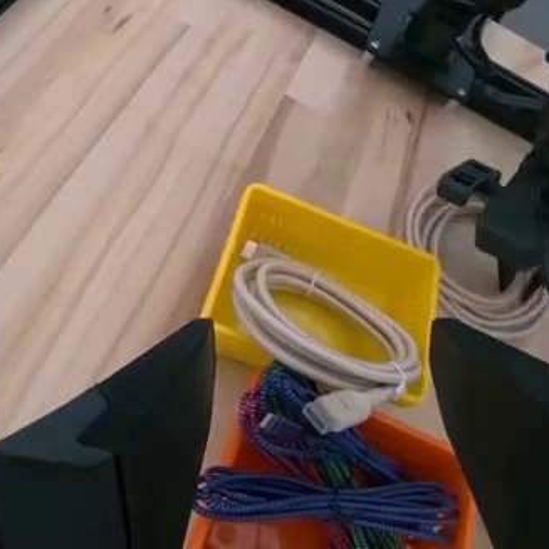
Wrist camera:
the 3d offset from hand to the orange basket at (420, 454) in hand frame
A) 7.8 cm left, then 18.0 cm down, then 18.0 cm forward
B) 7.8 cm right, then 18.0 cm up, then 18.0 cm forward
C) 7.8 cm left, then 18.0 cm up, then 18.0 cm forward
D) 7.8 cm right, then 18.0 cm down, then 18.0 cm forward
D

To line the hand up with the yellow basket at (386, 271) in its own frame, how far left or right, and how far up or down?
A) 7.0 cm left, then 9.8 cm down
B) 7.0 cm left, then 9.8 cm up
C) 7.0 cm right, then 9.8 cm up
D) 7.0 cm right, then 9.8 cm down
D

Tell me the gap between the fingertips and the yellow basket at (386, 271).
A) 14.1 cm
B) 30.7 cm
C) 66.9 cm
B

